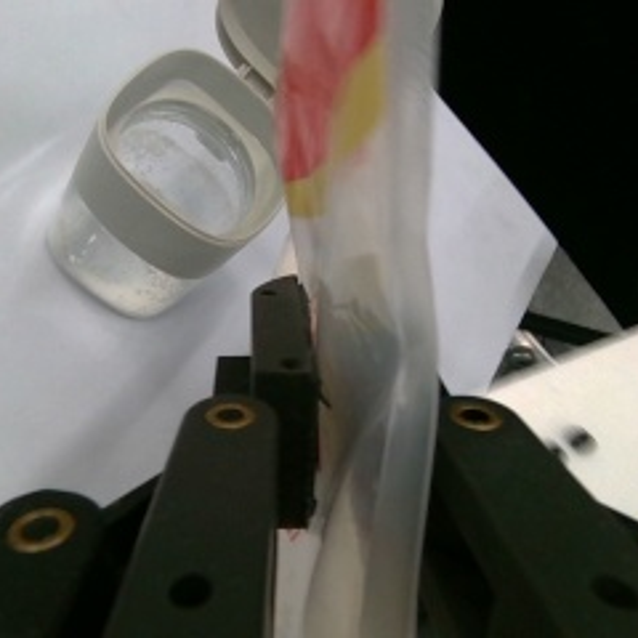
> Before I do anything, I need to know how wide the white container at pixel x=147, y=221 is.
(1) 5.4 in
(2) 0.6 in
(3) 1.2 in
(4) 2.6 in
4
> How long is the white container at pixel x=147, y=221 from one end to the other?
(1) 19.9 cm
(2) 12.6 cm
2
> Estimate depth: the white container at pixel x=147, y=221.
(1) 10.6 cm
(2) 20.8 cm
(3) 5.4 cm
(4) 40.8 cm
2
